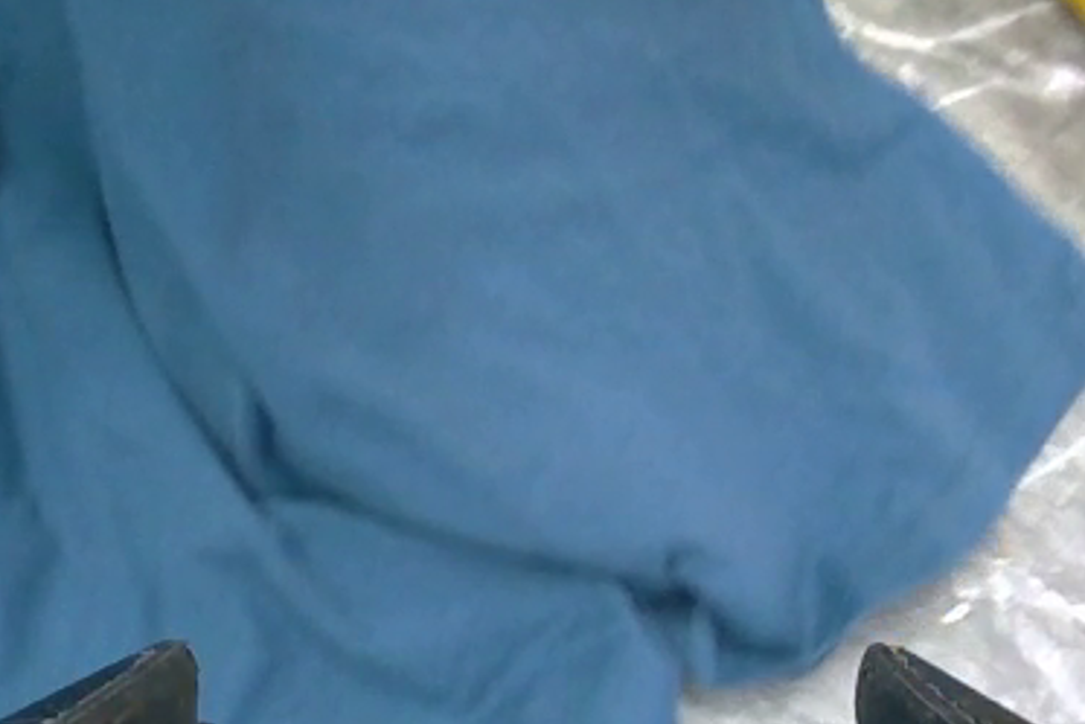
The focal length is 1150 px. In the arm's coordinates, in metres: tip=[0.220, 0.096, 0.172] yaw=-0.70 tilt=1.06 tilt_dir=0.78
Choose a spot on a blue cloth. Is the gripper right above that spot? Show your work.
Blue cloth: at (391, 274)
Going straight down, the gripper lands at: (460, 706)
Gap right in the picture ≈ -0.021 m
Gap up in the picture ≈ 0.115 m
Picture right, in the arm's axes = (cos(yaw), sin(yaw)) = (cos(-0.70), sin(-0.70)) = (0.765, -0.644)
Picture up, in the arm's axes = (-sin(yaw), cos(yaw)) = (0.644, 0.765)
Move = gap right × picture right + gap up × picture up = -0.021 × (0.765, -0.644) + 0.115 × (0.644, 0.765) = (0.058, 0.101) m
New position = tip + move = (0.220, 0.096) + (0.058, 0.101) = (0.278, 0.197) m
Distance to move = √(0.058² + 0.101²) = 0.116 m
Lined up (within 0.02 m)? 0.116 ≥ 0.02, so no
